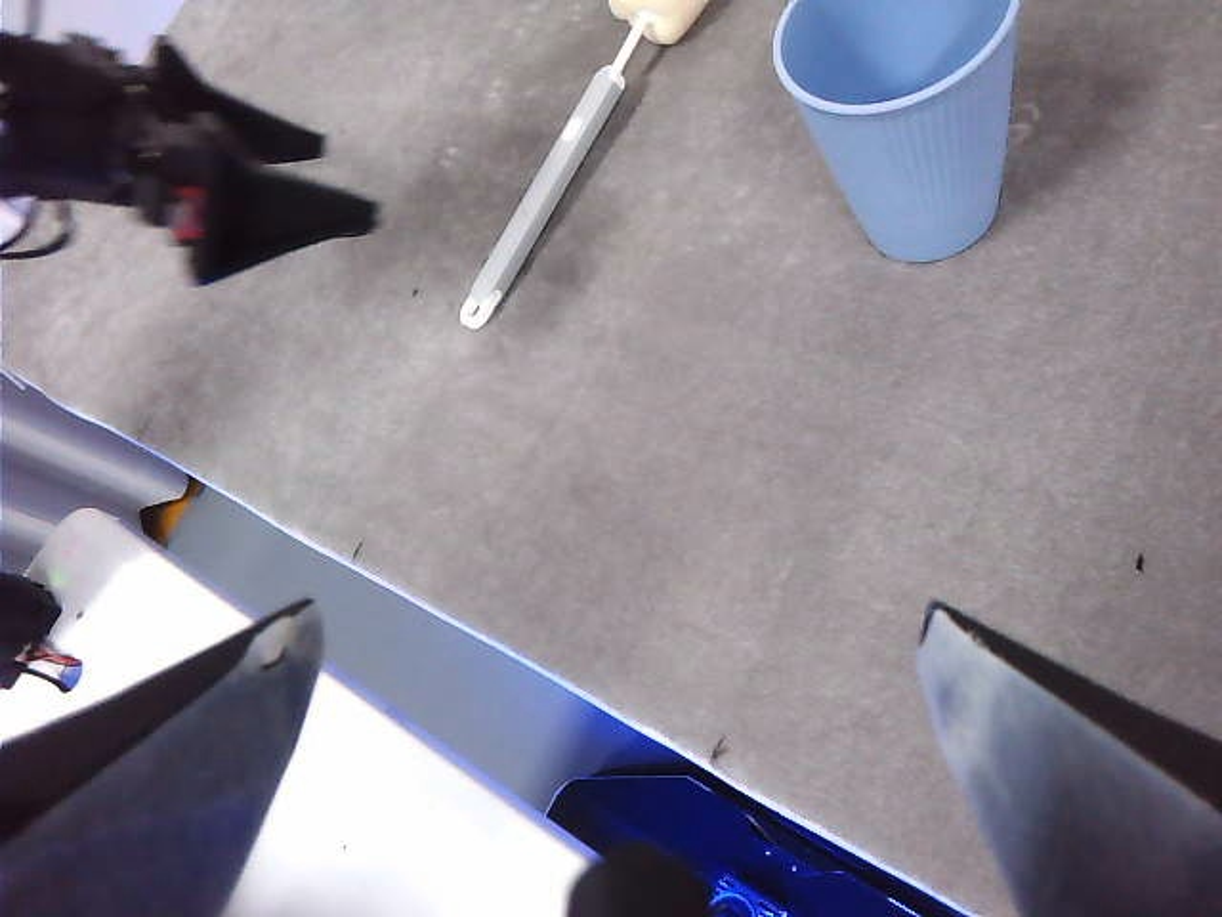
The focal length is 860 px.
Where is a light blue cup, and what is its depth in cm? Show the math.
Pixel: (902, 151)
Opposite edges: (810, 130), (1007, 130)
Size in the image = 1007 - 810 = 197 px
Actual size: about 7.0 cm
Depth = focal length * actual size / size in the image = 860 * 7.0 / 197 = 30.6 cm
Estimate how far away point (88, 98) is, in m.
0.33
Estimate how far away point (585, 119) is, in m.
0.49
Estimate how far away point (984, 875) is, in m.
0.28
